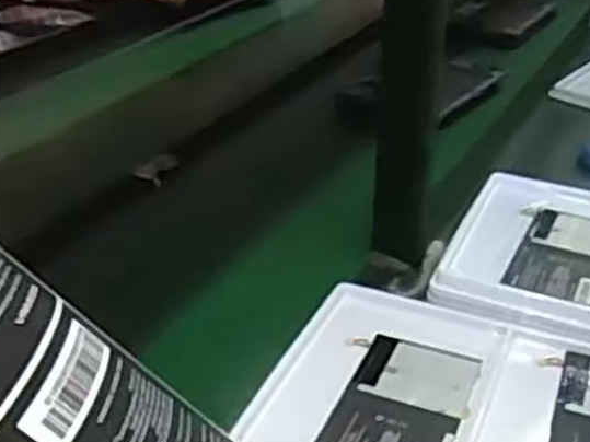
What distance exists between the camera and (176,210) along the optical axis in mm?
1109

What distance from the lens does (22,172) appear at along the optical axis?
1297mm

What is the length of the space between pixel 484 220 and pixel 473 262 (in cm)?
8.8

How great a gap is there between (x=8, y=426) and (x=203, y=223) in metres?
0.909

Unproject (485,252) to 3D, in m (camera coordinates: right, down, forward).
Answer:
(0.175, 0.029, 0.780)

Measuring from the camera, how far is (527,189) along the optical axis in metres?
0.904

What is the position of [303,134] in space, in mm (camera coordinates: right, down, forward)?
(14, -117, 1192)

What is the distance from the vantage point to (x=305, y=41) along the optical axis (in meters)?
1.805

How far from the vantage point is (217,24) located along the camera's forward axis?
5.475ft

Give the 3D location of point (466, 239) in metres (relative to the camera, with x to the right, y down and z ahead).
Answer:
(0.163, 0.018, 0.805)

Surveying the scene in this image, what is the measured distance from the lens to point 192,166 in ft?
3.689

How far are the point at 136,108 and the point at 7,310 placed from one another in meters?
1.335

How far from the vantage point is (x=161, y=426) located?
24.9 centimetres

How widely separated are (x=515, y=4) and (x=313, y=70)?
623mm

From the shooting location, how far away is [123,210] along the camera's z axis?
107.9cm

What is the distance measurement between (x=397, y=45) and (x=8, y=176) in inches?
28.47

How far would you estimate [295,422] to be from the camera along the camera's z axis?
61.0cm
